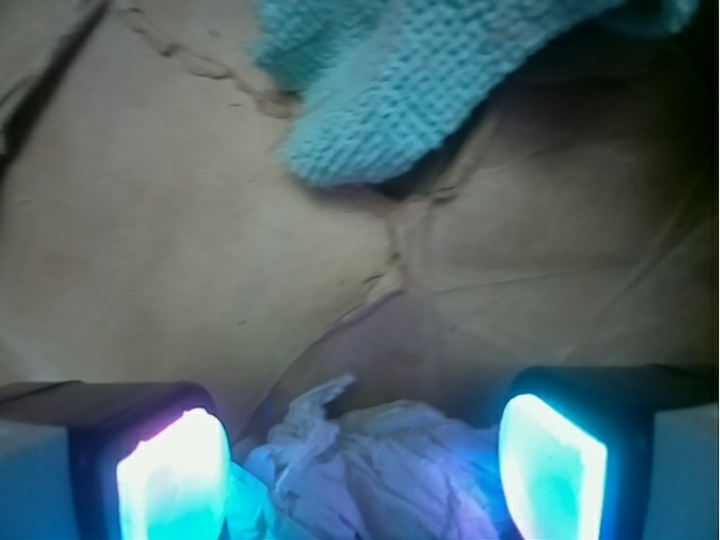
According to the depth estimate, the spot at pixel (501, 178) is 0.082 m from the camera.
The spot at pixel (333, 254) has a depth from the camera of 0.094 m.
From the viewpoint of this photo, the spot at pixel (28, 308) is 0.100 m away.
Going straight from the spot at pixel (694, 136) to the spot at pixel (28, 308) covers 0.177 m.
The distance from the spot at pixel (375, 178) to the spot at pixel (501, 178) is 0.030 m.
